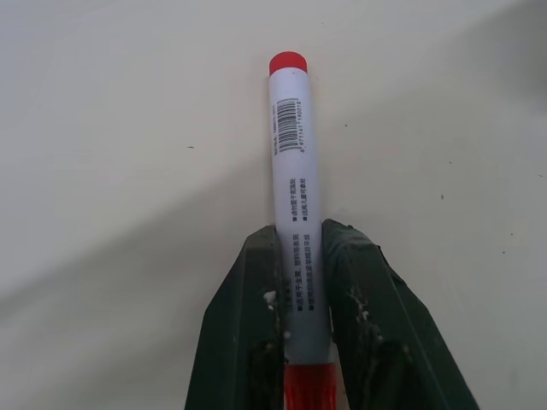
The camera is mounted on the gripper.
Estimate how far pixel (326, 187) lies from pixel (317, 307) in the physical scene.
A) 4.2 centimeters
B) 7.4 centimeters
A)
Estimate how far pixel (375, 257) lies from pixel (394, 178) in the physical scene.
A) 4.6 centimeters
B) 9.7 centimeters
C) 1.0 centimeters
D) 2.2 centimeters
A)
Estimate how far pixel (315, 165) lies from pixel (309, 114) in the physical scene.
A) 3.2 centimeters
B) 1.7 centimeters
B)
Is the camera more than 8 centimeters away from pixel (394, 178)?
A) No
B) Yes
B)
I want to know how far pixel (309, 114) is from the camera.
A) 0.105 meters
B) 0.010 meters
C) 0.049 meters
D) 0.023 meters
A)
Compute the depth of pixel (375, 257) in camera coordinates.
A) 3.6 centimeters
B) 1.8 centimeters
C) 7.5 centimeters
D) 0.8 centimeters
C)
